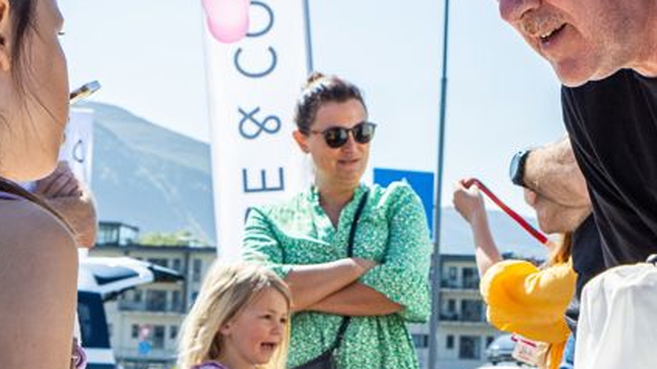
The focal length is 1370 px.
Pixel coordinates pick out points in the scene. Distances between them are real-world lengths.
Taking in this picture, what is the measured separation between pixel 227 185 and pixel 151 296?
57020 mm

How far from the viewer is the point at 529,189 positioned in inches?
124

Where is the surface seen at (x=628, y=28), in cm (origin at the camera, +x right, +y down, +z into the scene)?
(41, -21, 183)

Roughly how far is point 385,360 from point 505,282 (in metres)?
0.60

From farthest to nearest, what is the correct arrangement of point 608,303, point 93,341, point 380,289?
point 93,341 > point 380,289 > point 608,303

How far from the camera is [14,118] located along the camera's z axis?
1382mm

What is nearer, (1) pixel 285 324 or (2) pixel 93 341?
(1) pixel 285 324

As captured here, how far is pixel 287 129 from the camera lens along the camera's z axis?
6816mm

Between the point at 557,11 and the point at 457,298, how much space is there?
6083 cm

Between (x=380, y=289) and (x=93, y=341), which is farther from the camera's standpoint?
(x=93, y=341)

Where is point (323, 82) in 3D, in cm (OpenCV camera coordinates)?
(-2, -30, 413)

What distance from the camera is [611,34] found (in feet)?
5.95

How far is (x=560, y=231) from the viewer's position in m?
3.18

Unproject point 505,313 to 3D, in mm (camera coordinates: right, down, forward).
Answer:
(425, 311, 3278)

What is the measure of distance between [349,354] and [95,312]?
964 centimetres

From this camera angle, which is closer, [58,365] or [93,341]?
[58,365]

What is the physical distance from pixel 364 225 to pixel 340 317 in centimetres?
26

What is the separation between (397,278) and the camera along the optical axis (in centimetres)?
369

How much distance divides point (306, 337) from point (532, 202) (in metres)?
0.88

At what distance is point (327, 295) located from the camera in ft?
12.2

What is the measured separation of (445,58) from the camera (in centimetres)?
1761

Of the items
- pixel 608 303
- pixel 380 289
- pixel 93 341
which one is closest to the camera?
pixel 608 303

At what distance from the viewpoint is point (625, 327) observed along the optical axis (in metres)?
1.13
